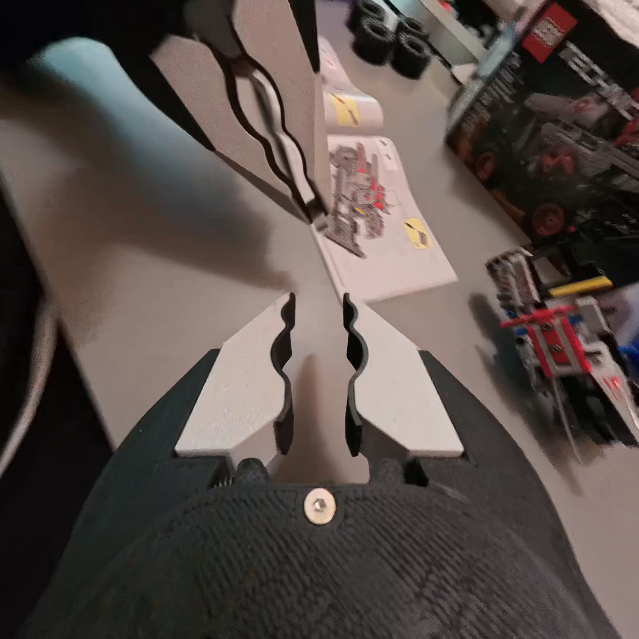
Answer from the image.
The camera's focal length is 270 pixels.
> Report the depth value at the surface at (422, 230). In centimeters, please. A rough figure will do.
27 centimeters
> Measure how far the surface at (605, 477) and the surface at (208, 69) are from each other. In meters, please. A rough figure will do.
0.39 meters
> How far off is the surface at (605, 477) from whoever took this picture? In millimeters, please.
220 millimeters
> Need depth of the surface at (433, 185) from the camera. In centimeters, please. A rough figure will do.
31 centimeters
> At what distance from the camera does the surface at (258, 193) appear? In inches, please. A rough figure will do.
9 inches
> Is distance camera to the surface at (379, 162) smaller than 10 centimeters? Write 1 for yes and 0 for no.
0
